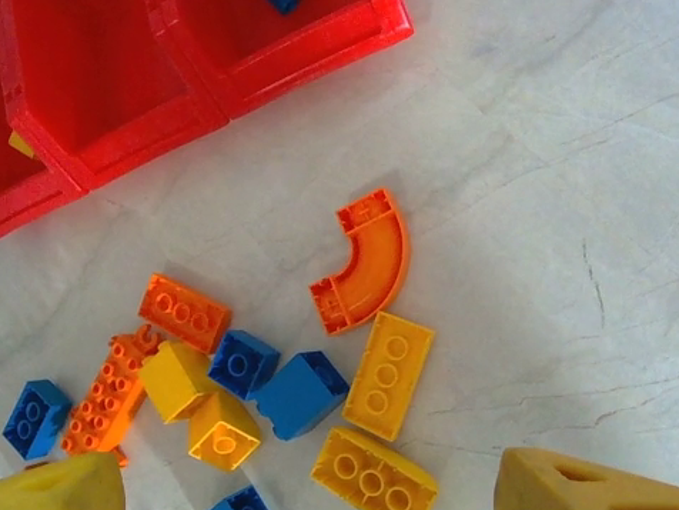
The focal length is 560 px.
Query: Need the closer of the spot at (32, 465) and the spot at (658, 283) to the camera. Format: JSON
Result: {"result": "spot at (658, 283)"}
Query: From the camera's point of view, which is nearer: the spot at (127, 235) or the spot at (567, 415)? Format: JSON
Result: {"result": "spot at (567, 415)"}
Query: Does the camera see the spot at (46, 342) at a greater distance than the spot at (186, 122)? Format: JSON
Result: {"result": true}
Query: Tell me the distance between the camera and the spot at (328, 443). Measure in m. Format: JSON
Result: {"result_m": 0.304}
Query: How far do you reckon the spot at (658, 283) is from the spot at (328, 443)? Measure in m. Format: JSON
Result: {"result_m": 0.184}
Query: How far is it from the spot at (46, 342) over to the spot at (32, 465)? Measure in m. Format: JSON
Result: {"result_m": 0.092}
